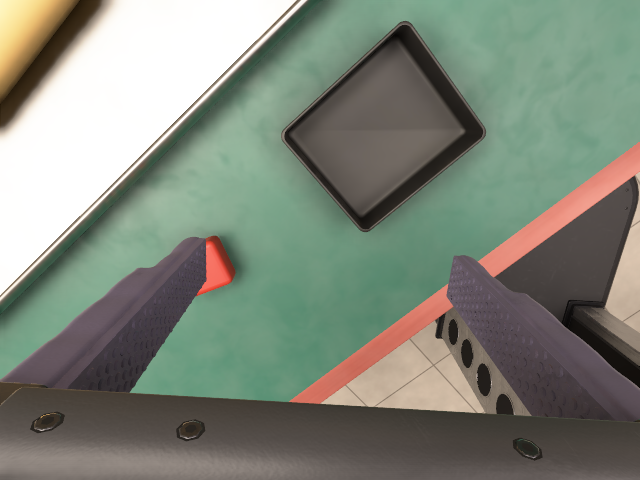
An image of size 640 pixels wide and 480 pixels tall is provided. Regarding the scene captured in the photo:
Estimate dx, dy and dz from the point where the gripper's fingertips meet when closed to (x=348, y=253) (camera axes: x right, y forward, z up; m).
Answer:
(0.026, 0.210, 0.000)

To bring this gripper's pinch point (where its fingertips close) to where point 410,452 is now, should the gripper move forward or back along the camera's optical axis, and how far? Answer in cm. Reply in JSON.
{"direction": "back", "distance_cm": 14.2}

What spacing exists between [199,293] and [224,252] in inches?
1.91

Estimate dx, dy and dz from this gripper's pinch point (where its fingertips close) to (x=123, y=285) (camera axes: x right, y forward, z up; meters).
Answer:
(-0.076, -0.066, -0.002)

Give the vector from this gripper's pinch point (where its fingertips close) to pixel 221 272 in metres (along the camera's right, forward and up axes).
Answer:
(-0.104, 0.185, -0.018)

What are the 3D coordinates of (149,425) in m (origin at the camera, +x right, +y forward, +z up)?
(-0.029, 0.067, -0.032)

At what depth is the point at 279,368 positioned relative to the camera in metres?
0.459

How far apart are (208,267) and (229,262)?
24 millimetres

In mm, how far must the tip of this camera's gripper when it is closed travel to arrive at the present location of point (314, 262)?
213

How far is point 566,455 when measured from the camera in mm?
68

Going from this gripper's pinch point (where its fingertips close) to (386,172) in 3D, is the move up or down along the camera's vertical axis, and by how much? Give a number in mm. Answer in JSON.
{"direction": "up", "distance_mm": 82}

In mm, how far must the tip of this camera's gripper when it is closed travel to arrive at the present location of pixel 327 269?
216

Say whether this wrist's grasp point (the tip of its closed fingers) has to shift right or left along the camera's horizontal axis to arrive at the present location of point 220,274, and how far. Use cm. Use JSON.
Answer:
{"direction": "left", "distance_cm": 10.5}

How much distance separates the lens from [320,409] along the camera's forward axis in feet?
0.243

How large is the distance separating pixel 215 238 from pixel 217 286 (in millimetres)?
49

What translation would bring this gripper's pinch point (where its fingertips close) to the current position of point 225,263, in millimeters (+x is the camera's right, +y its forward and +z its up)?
(-100, 188, -9)

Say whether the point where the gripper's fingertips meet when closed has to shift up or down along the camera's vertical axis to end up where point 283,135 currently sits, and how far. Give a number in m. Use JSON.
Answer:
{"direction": "up", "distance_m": 0.105}

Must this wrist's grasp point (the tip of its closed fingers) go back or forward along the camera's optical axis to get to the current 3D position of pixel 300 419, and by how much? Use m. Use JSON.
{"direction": "back", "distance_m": 0.137}

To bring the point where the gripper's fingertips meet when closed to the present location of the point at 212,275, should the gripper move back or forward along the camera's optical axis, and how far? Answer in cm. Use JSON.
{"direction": "forward", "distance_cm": 18.6}

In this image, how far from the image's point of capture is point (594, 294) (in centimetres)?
107.5
